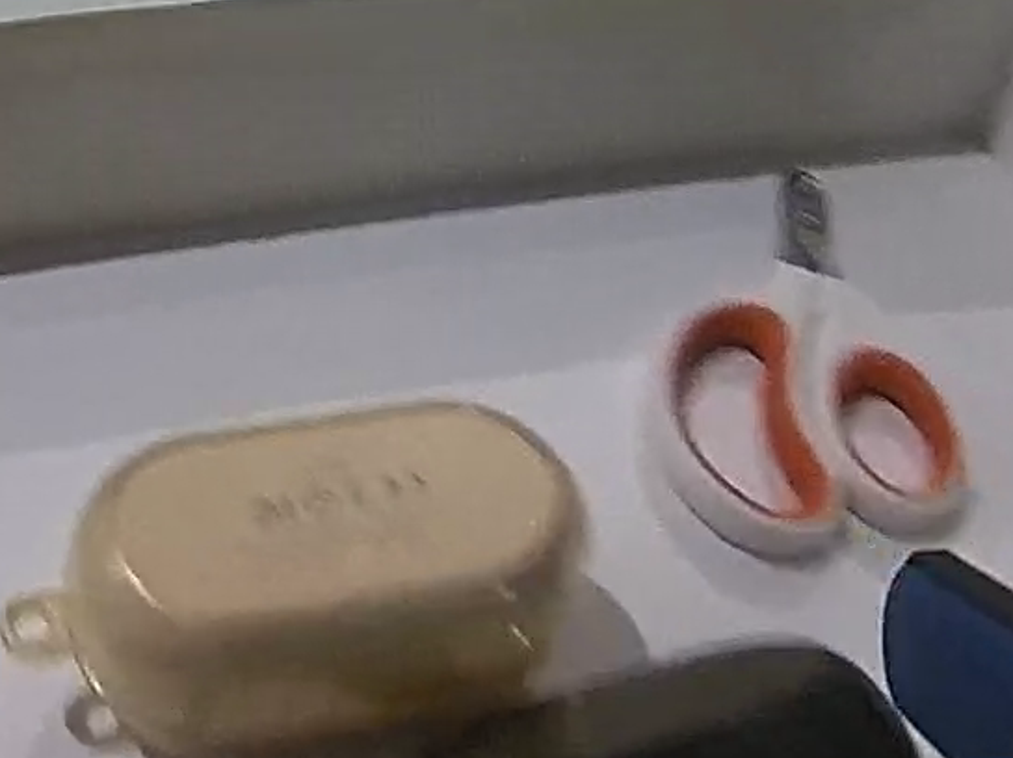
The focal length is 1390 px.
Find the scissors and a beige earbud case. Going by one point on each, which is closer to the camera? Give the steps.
Scissors: pixel (813, 428), depth ≈ 24.7 cm
Beige earbud case: pixel (333, 567), depth ≈ 17.7 cm
Depths: 17.7 < 24.7
Closer to the camera: beige earbud case
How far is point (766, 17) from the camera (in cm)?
28.6
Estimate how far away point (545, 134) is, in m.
0.286
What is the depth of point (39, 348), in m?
0.244
